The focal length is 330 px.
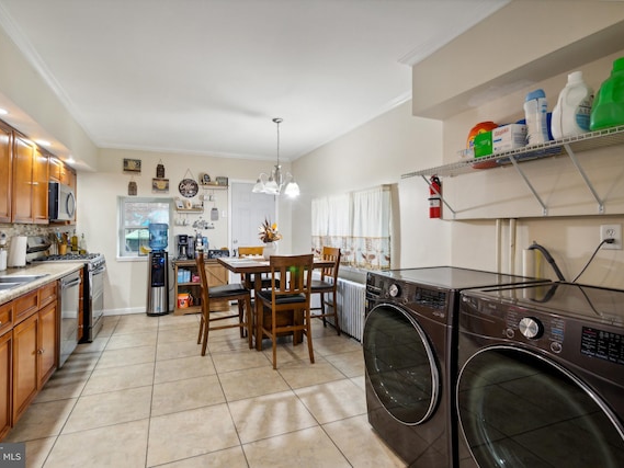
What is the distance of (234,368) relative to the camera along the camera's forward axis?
2.86 metres

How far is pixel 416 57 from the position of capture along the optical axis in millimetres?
2377

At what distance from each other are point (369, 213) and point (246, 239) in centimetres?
268

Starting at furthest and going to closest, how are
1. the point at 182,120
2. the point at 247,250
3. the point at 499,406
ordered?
1. the point at 247,250
2. the point at 182,120
3. the point at 499,406

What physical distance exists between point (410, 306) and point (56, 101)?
3.44 metres

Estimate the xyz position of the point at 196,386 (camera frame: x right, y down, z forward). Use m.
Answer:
(-0.90, 1.18, 2.54)

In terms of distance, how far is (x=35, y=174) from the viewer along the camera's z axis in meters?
2.97

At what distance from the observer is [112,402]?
7.48 feet

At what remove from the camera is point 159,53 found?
7.55ft

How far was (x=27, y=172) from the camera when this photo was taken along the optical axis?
282 cm

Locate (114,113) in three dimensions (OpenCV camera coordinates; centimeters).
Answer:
(-211, -129, 346)

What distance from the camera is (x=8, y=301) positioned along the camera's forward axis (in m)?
1.72

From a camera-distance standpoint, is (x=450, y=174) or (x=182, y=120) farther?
(x=182, y=120)

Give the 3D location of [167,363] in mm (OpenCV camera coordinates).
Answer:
(-1323, 1180, 2972)

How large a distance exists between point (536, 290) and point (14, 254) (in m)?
3.80

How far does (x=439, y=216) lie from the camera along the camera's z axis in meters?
2.54

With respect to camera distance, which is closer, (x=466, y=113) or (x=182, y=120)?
(x=466, y=113)

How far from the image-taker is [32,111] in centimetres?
236

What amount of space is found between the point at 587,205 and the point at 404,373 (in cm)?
122

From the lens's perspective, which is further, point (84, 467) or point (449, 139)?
point (449, 139)

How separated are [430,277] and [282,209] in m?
4.16

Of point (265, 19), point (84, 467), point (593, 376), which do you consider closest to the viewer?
point (593, 376)

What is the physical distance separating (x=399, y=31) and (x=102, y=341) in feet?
13.2
